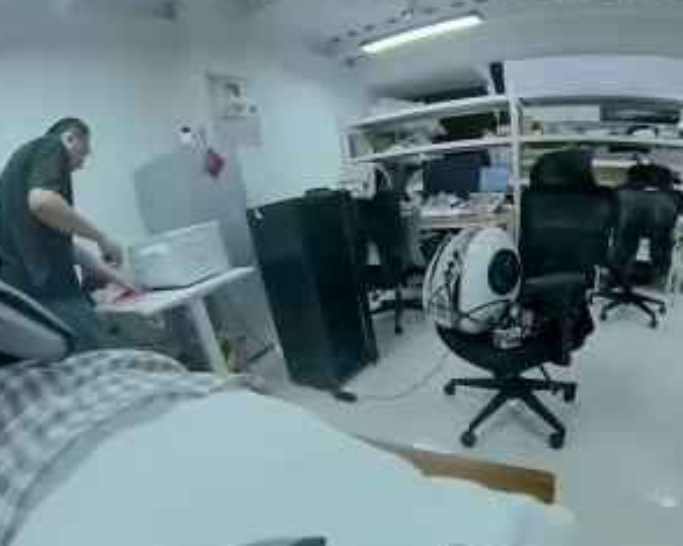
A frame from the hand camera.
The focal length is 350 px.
Depth check: which is nearer the camera, the spot at x=437, y=291 or the spot at x=368, y=168?
=> The closer one is the spot at x=437, y=291.
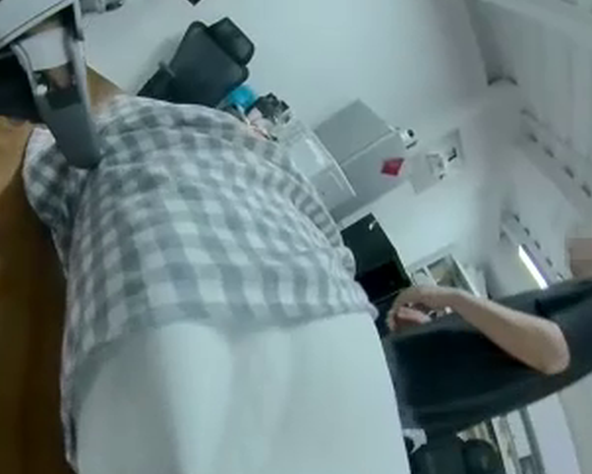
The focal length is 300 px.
Depth check: which is nearer the camera, the spot at x=327, y=122 or the spot at x=417, y=235?
=> The closer one is the spot at x=327, y=122.
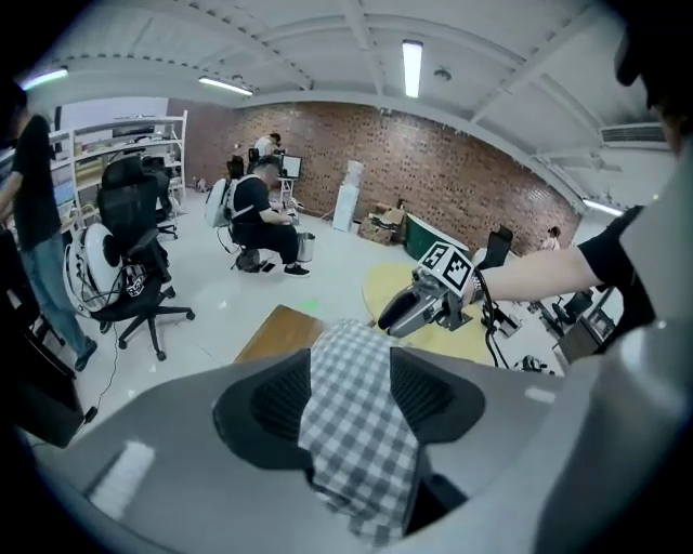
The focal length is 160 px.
Depth check: which is nearer the camera, the spot at x=338, y=228 or the spot at x=274, y=266?
=> The closer one is the spot at x=274, y=266.
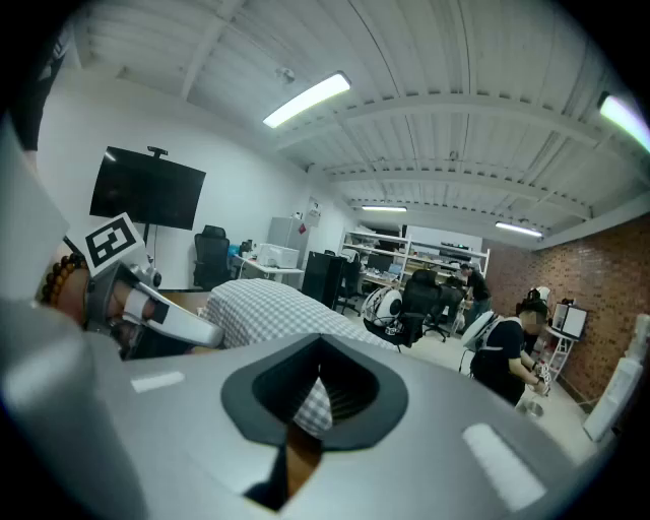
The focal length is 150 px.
Depth check: which is nearer the camera, the spot at x=433, y=327 or the spot at x=436, y=193?
=> The closer one is the spot at x=433, y=327.
